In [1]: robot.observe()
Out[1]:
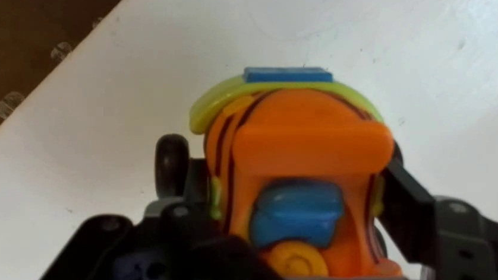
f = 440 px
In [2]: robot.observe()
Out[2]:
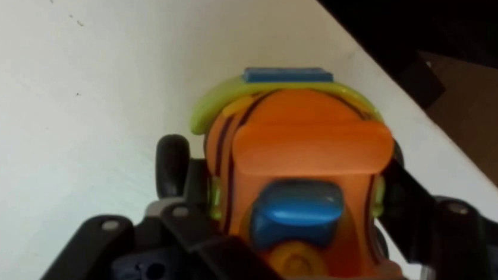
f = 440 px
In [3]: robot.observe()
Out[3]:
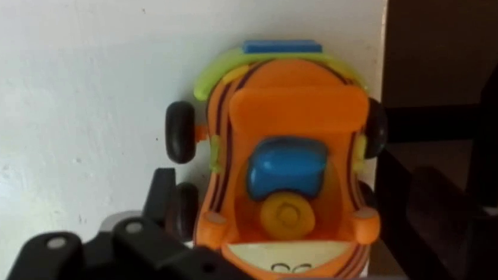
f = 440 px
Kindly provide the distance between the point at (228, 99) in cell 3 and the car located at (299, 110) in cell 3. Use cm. 2.7 centimeters
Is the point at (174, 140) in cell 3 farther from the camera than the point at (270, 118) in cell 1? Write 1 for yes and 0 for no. 1
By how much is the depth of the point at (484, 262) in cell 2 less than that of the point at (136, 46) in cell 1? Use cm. 11.5 centimeters
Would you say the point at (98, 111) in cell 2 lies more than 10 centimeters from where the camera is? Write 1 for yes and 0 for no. 1
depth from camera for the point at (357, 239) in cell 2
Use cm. 14.7 centimeters
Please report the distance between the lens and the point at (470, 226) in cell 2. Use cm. 11.6 centimeters
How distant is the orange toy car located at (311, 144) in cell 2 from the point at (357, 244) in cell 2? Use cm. 3.8 centimeters
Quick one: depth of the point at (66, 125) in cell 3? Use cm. 19.7 centimeters
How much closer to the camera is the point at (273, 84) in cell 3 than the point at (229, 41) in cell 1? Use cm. 5.7 centimeters
